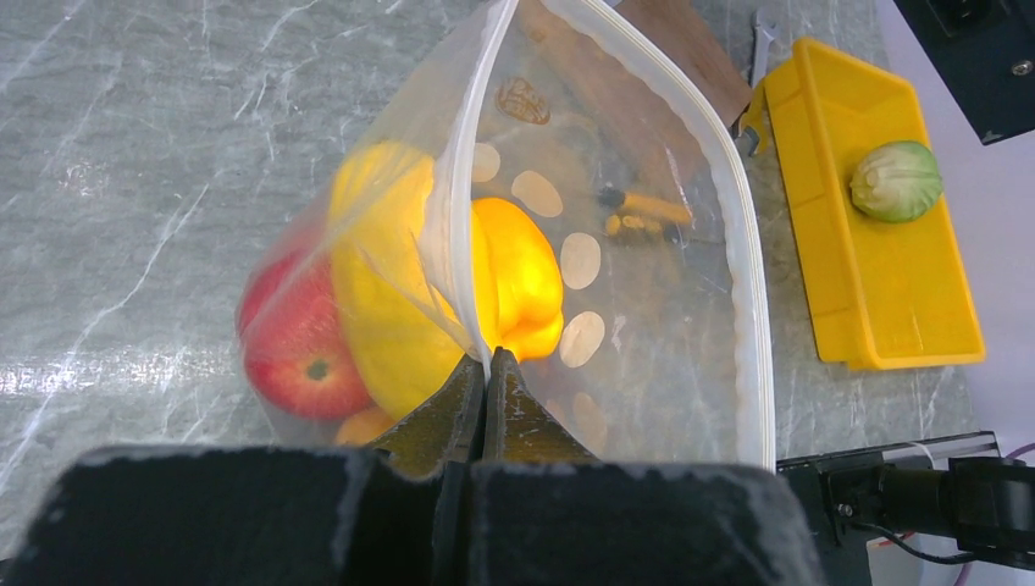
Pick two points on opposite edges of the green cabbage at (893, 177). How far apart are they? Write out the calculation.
Real size ≈ 9.5 cm
Edge pixels: (885, 144), (904, 221)
Size in pixels = √((904 - 885)² + (221 - 144)²) = 79 px
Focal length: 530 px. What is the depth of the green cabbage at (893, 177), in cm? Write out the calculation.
Depth = focal length × real size / size in pixels = 530 × 9.5 / 79 = 63.7 cm
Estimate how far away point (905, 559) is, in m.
0.552
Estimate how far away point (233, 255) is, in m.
0.316
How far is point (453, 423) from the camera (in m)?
0.091
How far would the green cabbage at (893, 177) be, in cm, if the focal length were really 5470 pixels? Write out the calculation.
Depth = focal length × real size / size in pixels = 5470 × 9.5 / 79 = 657.8 cm
